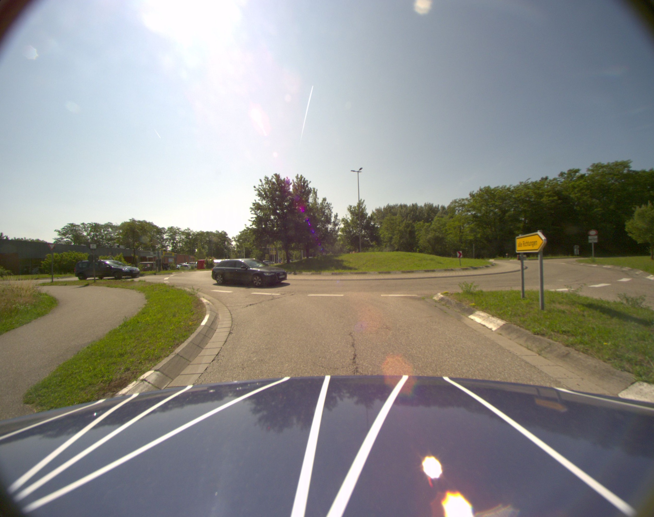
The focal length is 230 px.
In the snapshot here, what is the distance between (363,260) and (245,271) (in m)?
11.6

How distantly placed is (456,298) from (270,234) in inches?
741

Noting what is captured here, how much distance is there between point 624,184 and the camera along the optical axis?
44431mm

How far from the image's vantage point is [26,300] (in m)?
8.06

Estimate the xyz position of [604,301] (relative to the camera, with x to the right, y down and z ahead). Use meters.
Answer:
(9.03, 1.30, 7.50)

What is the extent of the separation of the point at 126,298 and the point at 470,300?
44.4 feet

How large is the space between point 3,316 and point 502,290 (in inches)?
674

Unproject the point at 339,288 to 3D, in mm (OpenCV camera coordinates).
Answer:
(588, 1408, 11807)

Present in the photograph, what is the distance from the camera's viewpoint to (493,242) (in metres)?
42.9

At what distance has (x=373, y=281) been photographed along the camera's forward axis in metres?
13.3

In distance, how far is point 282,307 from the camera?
24.9ft

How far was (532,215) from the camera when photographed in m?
40.6

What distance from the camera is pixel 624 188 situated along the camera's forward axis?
1677 inches

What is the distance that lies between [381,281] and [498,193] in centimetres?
4546

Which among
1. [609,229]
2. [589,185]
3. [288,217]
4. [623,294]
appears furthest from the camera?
[589,185]

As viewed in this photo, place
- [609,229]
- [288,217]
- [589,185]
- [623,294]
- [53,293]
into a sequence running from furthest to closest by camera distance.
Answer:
[589,185], [609,229], [288,217], [53,293], [623,294]

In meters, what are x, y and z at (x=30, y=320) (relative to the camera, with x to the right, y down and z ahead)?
(-8.85, 1.78, 6.83)

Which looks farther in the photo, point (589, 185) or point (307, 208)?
point (589, 185)

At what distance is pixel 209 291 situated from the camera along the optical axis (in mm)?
11783

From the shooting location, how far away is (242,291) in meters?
11.4

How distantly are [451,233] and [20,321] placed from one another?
182 ft

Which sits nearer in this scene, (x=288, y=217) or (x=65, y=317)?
(x=65, y=317)

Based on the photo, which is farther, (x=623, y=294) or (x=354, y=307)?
(x=623, y=294)
